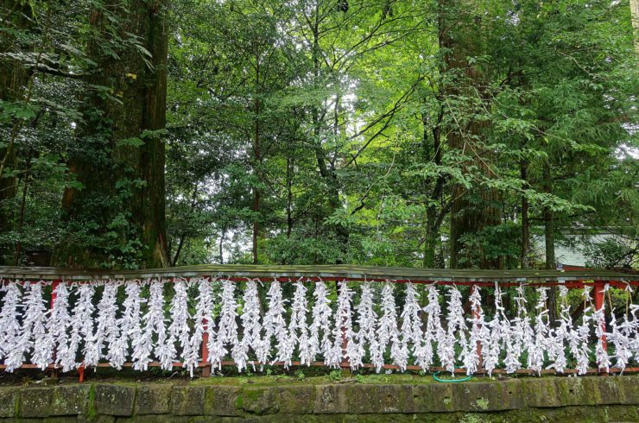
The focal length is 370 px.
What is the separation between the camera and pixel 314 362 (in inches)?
166

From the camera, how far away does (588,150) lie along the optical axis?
5086 millimetres

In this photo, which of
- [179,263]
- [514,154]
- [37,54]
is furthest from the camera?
[179,263]

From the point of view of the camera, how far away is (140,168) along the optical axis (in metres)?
6.12

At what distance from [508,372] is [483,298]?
216 cm

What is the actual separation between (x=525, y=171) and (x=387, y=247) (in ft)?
8.46

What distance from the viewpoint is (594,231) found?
6.17 metres

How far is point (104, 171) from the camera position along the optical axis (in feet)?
18.1

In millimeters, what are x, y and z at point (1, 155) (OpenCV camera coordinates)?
(-4485, -785, 5211)

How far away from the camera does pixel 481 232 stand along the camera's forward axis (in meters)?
6.18

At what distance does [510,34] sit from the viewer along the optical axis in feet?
19.1

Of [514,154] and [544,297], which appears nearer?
[544,297]

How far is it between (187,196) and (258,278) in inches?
186

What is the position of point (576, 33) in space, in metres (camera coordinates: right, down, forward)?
(3.57, -2.48, 5.13)

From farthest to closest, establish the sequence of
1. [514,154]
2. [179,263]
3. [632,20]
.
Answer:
1. [179,263]
2. [632,20]
3. [514,154]

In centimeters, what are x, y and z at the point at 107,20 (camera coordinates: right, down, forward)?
(-321, -290, 560)

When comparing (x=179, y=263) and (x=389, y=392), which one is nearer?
(x=389, y=392)

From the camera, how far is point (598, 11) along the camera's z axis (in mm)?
5711

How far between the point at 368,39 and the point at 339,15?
72 cm

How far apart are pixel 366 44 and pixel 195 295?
595cm

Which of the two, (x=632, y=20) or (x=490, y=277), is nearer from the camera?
(x=490, y=277)

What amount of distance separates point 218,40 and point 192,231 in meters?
3.72

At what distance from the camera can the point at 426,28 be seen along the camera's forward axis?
7199 millimetres
